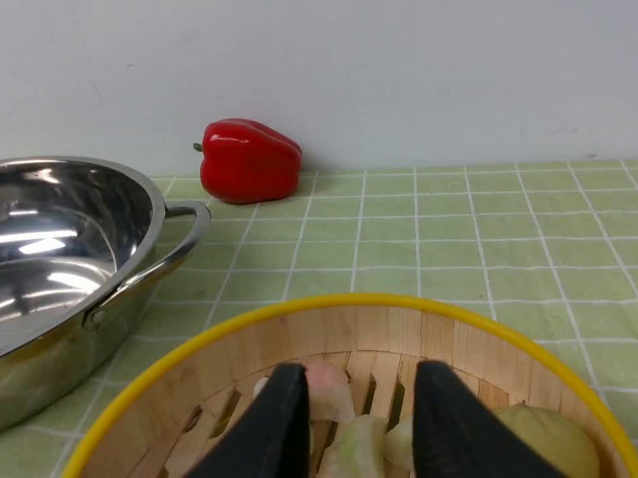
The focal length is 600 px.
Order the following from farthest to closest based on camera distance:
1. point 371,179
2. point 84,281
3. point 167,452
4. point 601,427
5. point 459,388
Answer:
1. point 371,179
2. point 84,281
3. point 167,452
4. point 601,427
5. point 459,388

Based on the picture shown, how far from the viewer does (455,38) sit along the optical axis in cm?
50.0

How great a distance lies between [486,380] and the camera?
31.1 cm

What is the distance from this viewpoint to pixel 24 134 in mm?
605

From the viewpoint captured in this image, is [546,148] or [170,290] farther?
[546,148]

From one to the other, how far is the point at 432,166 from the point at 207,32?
235mm

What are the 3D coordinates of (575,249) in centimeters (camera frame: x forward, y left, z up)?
(43.0, -18.5, -0.7)

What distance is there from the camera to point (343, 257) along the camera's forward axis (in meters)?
0.46

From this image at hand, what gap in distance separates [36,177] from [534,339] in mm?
368

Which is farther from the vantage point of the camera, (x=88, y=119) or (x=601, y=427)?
(x=88, y=119)

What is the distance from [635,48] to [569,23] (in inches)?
2.34

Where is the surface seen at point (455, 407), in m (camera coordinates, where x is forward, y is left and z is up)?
(0.093, -0.021, -0.026)

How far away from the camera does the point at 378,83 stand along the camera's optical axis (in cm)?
53.1

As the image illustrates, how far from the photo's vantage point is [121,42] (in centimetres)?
53.7

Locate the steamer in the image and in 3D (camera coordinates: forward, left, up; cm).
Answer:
(365, 332), at (33.9, -2.7, -5.3)

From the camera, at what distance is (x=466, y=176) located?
54.8cm

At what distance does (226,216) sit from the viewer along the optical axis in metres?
0.54

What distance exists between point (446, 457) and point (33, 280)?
43.6cm

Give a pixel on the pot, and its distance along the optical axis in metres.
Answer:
(0, 279), 0.460 metres
